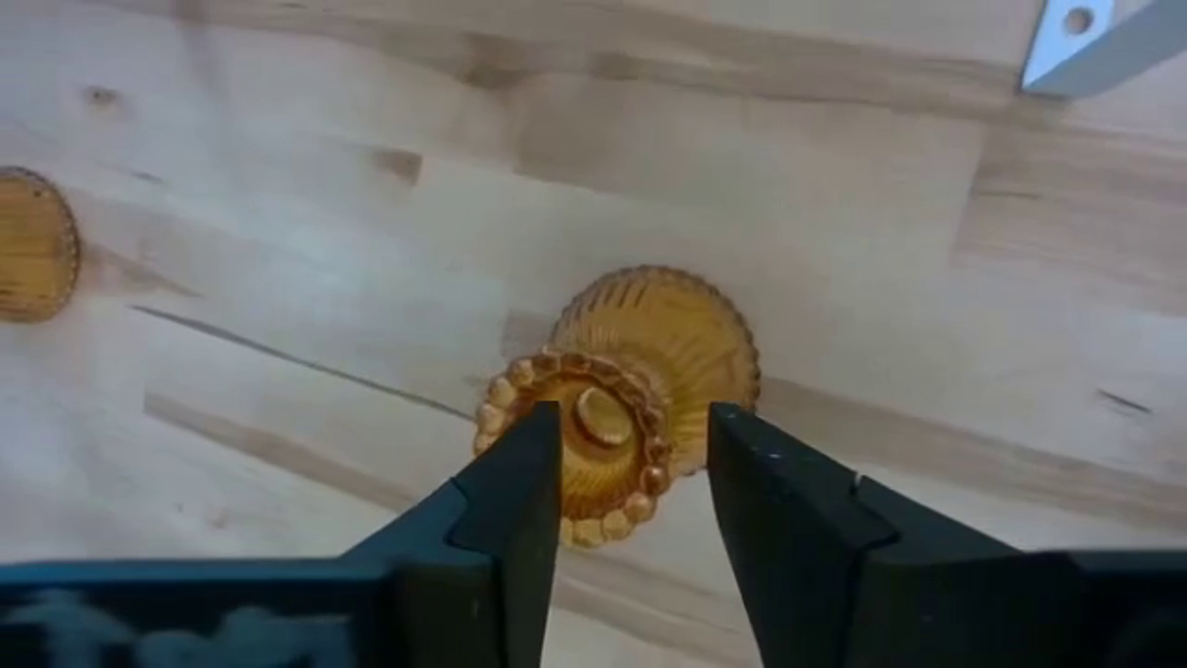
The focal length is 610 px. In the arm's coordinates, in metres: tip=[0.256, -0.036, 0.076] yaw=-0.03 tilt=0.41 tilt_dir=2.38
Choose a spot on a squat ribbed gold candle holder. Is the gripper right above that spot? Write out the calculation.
Squat ribbed gold candle holder: at (627, 394)
Spot straight below the gripper: (651, 433)
Gap right in the picture ≈ -0.004 m
Gap up in the picture ≈ 0.007 m
Picture right, in the arm's axes = (cos(yaw), sin(yaw)) = (cos(-0.03), sin(-0.03)) = (1.000, -0.030)
Picture up, in the arm's axes = (-sin(yaw), cos(yaw)) = (0.030, 1.000)
Move = gap right × picture right + gap up × picture up = -0.004 × (1.000, -0.030) + 0.007 × (0.030, 1.000) = (-0.004, 0.007) m
Goal = tip + move = (0.256, -0.036) + (-0.004, 0.007) = (0.252, -0.029) m
Distance to move = √((-0.004)² + 0.007²) = 0.008 m
Lined up (within 0.02 m)? 0.008 < 0.02, so yes
